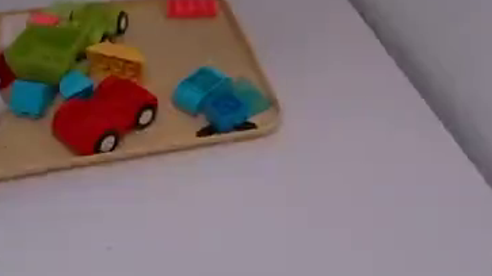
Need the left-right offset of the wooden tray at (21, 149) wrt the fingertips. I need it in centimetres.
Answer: left 20.9
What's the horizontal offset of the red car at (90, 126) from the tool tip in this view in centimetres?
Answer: left 14.2
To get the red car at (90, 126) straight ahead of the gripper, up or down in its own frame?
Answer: down
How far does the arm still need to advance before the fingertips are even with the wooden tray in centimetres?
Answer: 33.4
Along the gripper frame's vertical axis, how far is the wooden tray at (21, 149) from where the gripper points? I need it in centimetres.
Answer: down 21.4
